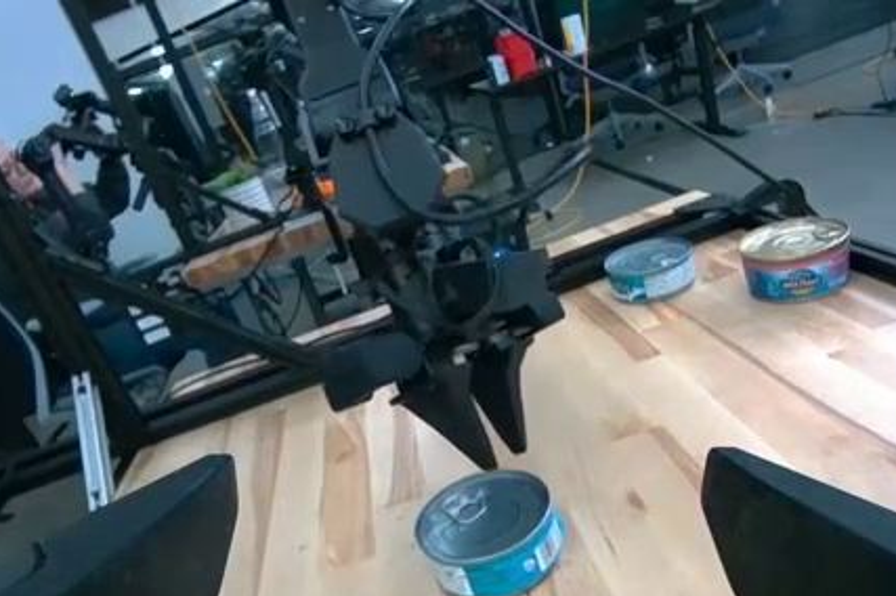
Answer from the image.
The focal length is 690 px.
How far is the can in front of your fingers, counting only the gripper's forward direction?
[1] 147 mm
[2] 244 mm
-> 2
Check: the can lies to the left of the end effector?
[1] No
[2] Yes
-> 1
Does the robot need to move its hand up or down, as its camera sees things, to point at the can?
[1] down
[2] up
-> 1
